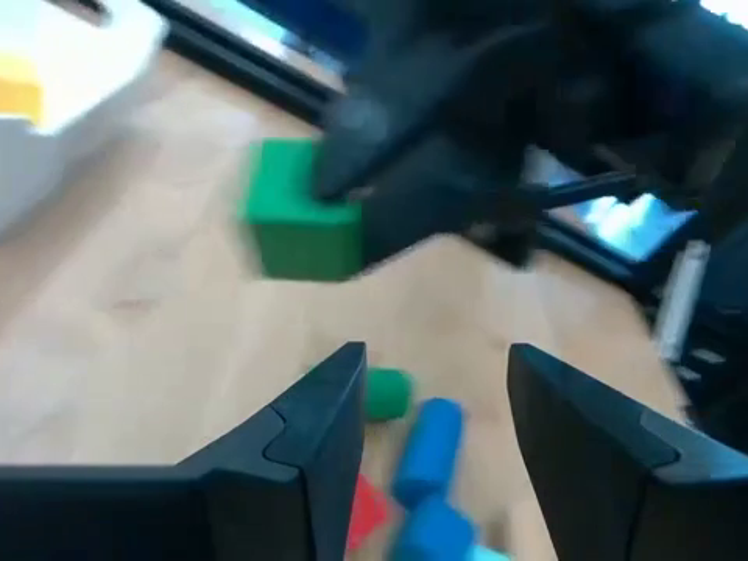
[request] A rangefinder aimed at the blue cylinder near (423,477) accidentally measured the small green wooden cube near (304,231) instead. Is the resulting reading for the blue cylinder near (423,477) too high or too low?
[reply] too low
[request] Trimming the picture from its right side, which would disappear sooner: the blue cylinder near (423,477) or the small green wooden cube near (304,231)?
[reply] the blue cylinder
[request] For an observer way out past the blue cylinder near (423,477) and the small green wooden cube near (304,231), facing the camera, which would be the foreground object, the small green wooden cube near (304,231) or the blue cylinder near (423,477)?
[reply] the blue cylinder
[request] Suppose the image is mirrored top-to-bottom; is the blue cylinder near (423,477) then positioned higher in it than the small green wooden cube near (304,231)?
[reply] yes
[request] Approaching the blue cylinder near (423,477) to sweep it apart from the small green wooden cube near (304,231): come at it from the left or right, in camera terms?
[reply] left
